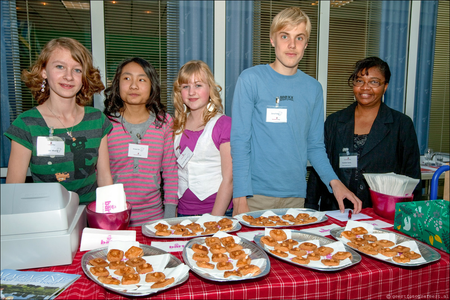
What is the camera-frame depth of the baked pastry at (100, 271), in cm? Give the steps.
Opposite edges: (89, 271), (109, 272)
Physical size across the view ≈ 6.0 cm
Size in pixels = √((109 - 89)² + (272 - 271)²) = 20 px
Focal length ≈ 320 px
Distance = focal length · physical size / size in pixels = 320 · 6.0 / 20 = 96.0 cm
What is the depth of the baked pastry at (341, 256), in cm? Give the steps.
Opposite edges: (331, 256), (351, 255)
Physical size across the view ≈ 6.9 cm
Size in pixels = √((351 - 331)² + (256 - 255)²) = 20 px
Distance = focal length · physical size / size in pixels = 320 · 6.9 / 20 = 110.4 cm
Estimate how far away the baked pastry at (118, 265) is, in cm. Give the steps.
Opposite edges: (108, 266), (125, 264)
Physical size across the view ≈ 5.7 cm
Size in pixels = √((125 - 108)² + (266 - 264)²) = 17 px
Distance = focal length · physical size / size in pixels = 320 · 5.7 / 17 = 107.3 cm
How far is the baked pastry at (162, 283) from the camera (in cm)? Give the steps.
Opposite edges: (151, 285), (174, 281)
Physical size across the view ≈ 7.0 cm
Size in pixels = √((174 - 151)² + (285 - 281)²) = 23 px
Distance = focal length · physical size / size in pixels = 320 · 7.0 / 23 = 97.4 cm
